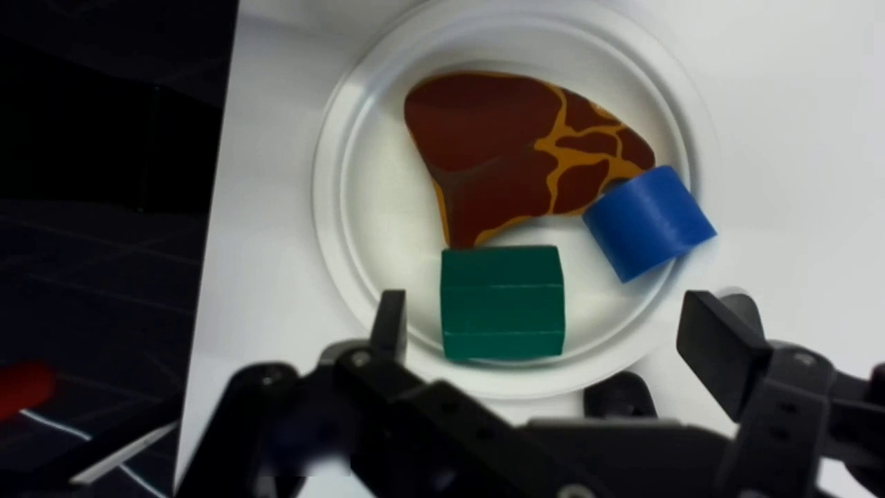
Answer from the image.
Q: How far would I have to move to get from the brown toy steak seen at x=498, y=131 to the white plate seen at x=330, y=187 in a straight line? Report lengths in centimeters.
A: 6.8 cm
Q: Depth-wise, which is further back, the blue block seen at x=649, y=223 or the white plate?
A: The white plate
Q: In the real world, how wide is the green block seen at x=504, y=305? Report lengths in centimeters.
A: 4.0 cm
